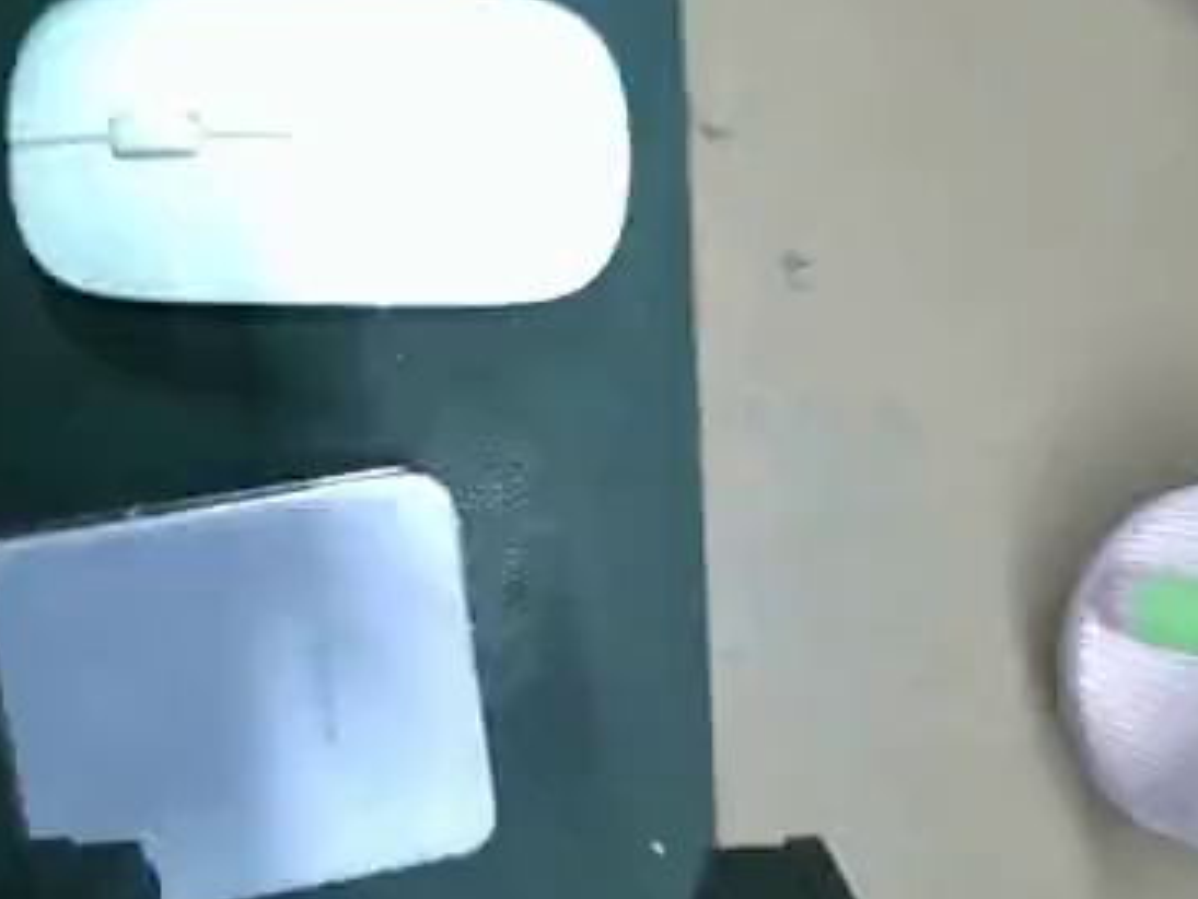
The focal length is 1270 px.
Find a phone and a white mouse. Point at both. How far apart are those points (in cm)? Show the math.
Phone: at (241, 684), depth ≈ 23.7 cm
White mouse: at (316, 136), depth ≈ 22.5 cm
Offset across the image ≈ 10.1 cm
Depth offset = 23.7 − 22.5 = 1.2 cm
Total distance = √(offset across the image² + depth offset²) = √(10.1² + 1.2²) = 10.2 cm
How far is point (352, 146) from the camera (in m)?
0.226
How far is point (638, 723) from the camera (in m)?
0.264
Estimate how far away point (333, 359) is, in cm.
24.8
